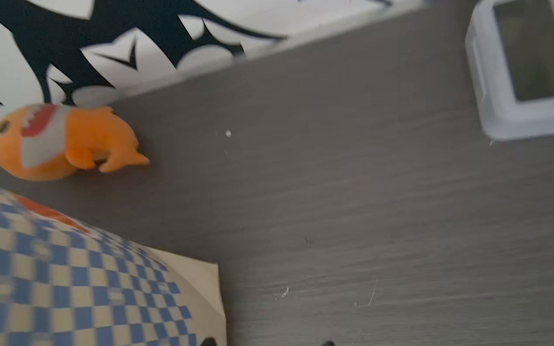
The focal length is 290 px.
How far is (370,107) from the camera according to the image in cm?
35.7

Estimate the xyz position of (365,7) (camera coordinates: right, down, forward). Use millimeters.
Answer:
(121, -211, 416)

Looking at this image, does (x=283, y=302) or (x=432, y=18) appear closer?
(x=283, y=302)

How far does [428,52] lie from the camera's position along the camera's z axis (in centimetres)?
36.0

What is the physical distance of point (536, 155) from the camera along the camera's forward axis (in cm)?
28.9

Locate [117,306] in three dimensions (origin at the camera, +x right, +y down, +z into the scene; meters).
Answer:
(-0.099, 0.077, 0.176)

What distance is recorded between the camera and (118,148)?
1.300ft

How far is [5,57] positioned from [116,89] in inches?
6.16

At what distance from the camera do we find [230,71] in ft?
1.463

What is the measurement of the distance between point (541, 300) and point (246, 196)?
29.9 cm

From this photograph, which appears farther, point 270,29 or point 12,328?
point 270,29

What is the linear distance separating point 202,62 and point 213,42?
0.043m

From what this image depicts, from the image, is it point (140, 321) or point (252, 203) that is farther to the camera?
point (252, 203)

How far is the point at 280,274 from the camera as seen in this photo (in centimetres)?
32.2

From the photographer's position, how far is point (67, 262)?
158mm

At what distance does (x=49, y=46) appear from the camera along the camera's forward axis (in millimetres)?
447

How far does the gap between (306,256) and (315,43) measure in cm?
27.2
